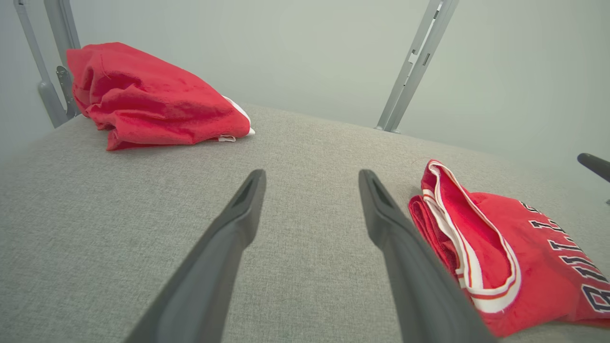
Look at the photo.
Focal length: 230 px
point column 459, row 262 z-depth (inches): 8
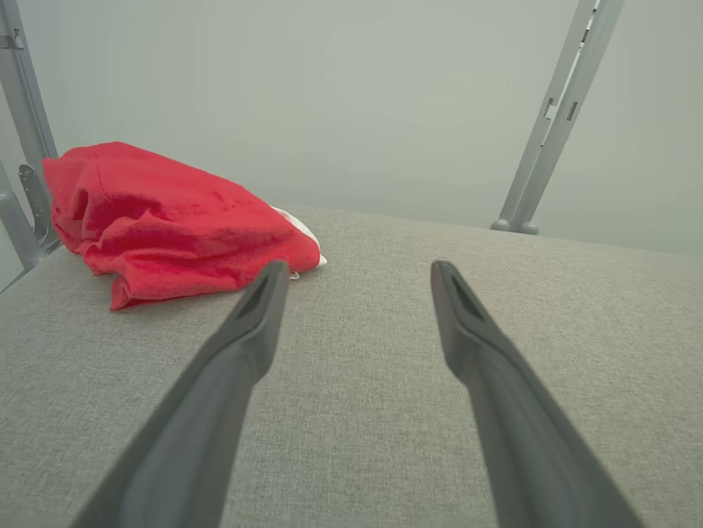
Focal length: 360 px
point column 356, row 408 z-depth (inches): 9
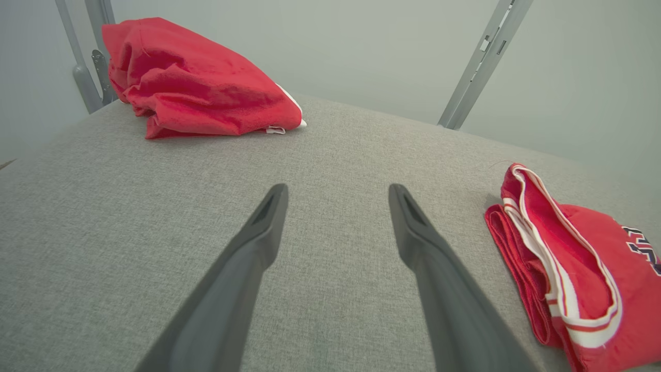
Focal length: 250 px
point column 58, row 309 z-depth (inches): 6
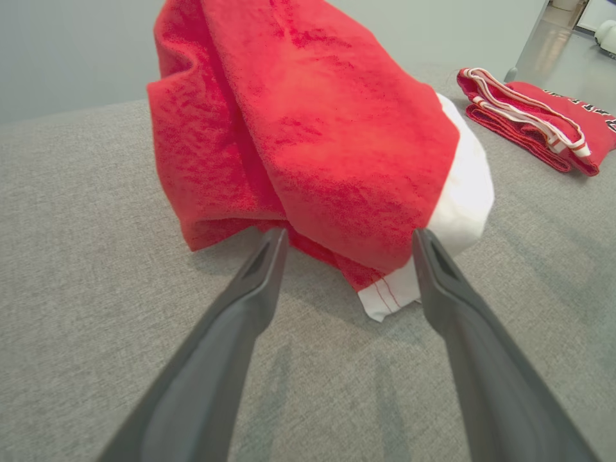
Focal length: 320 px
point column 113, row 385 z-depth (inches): 5
